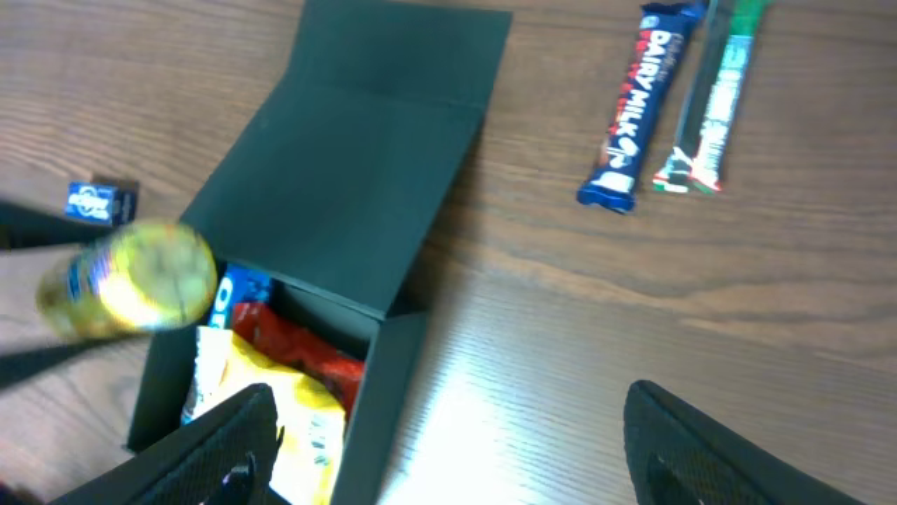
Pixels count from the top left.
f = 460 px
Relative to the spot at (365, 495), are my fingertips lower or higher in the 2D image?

higher

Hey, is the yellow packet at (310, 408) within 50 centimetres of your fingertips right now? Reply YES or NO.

YES

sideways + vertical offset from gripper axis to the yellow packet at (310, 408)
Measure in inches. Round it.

4 inches left, 6 inches down

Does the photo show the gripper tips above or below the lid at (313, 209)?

below

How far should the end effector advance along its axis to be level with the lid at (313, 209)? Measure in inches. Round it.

10 inches

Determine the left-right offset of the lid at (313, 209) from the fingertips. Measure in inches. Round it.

4 inches left

